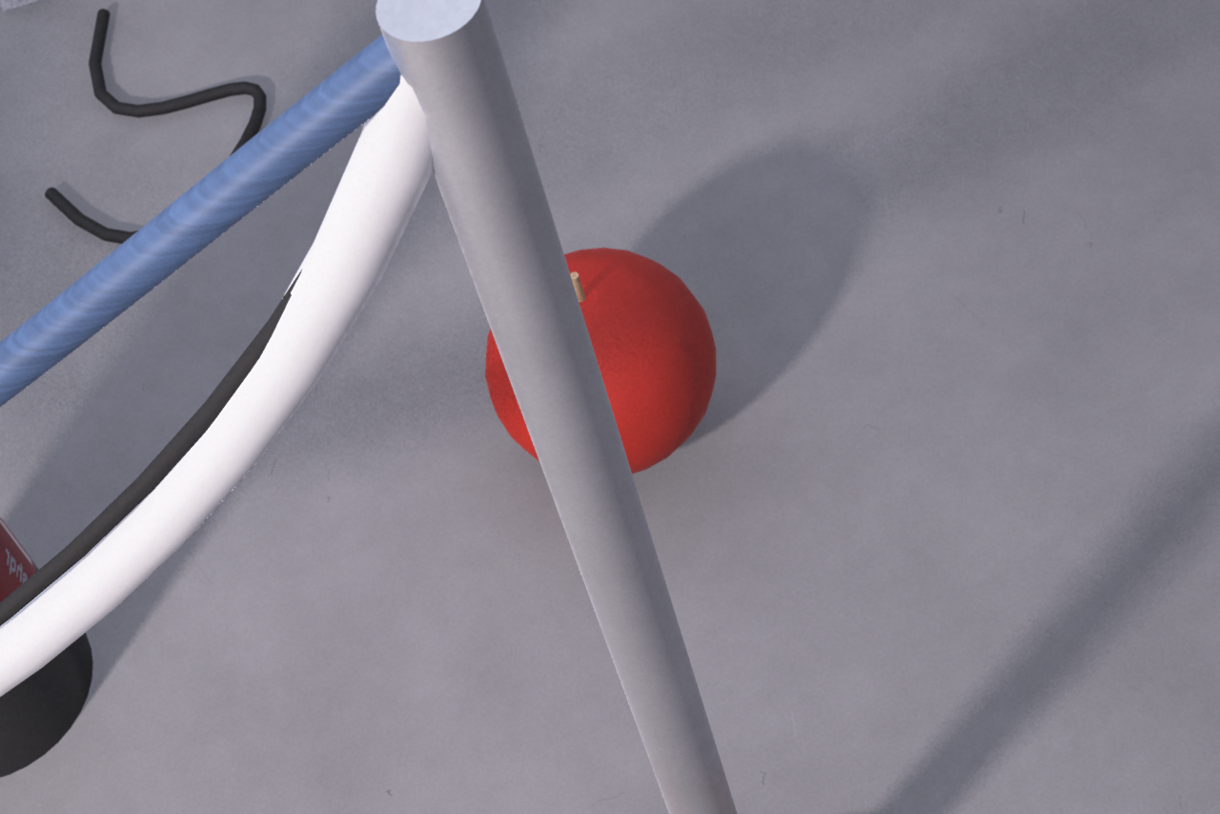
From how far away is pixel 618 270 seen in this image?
0.615 meters

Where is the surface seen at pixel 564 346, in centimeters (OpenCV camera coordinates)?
(-0.7, -0.9, 33.0)

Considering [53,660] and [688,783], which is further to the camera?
[53,660]

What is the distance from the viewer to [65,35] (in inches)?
31.34

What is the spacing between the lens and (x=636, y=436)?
60.9cm

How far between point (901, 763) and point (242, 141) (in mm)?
314

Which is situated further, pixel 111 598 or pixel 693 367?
pixel 693 367

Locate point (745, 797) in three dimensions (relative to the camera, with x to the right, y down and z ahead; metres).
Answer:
(0.035, 0.101, 0.582)

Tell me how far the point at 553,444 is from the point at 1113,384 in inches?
12.73

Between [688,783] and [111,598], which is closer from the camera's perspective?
[111,598]

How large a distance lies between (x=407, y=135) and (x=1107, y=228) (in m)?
0.413

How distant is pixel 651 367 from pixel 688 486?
5.1 centimetres

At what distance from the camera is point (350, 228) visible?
306mm

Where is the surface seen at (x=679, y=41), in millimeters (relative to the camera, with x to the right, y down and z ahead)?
(23, -121, 741)

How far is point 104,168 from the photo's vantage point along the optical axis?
2.476ft

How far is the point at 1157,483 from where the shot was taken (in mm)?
613

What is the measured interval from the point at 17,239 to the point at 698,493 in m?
0.258

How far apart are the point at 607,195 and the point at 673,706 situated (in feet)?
1.026

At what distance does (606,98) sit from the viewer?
0.732 meters

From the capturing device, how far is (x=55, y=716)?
0.623 meters

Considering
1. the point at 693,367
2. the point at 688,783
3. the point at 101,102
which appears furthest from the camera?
the point at 101,102

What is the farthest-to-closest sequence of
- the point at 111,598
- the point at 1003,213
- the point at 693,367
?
the point at 1003,213 → the point at 693,367 → the point at 111,598

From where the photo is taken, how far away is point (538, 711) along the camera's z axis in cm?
60.7
